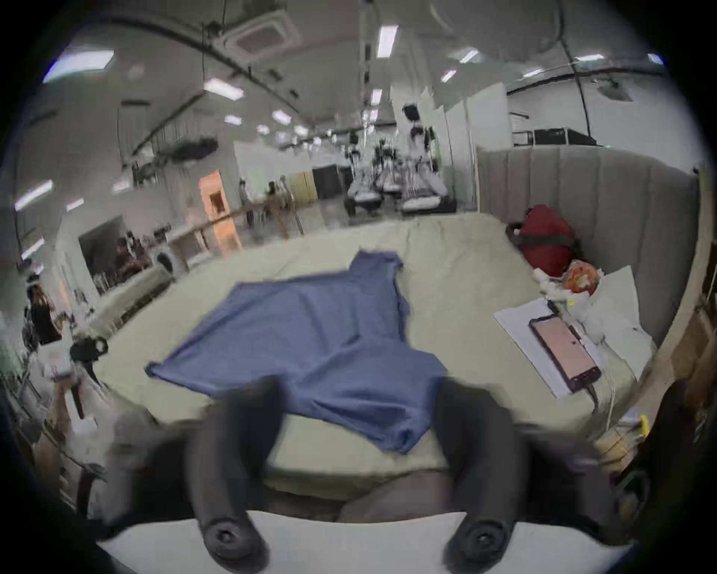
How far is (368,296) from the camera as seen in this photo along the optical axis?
480mm

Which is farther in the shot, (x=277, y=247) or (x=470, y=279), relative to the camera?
(x=277, y=247)

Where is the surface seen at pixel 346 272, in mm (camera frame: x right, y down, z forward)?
(-35, -42, 606)

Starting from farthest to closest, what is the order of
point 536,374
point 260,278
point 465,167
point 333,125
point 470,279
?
point 333,125
point 465,167
point 260,278
point 470,279
point 536,374

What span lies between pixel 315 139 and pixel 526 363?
27.287 feet

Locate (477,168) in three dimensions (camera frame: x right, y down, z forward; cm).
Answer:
(65.5, -65.1, 92.7)

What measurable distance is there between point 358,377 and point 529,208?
0.797m

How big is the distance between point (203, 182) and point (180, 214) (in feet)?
4.602

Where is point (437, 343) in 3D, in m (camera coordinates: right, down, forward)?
(0.136, 0.096, 0.339)

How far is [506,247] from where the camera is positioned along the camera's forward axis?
590mm

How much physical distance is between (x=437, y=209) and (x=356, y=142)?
7.319 feet

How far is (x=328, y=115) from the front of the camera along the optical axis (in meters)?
5.894

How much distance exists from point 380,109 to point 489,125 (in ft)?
19.088

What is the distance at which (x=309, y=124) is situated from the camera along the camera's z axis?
6030 mm

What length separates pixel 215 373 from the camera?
0.346 metres

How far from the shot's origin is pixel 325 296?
0.526m

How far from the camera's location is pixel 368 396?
0.267 metres

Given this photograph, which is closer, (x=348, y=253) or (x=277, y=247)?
(x=348, y=253)

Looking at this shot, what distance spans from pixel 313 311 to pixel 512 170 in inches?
35.36

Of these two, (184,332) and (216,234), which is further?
(216,234)

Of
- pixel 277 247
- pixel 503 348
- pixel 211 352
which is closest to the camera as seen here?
pixel 503 348

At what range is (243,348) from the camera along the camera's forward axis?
1.346ft

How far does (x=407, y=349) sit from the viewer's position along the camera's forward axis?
1.078ft
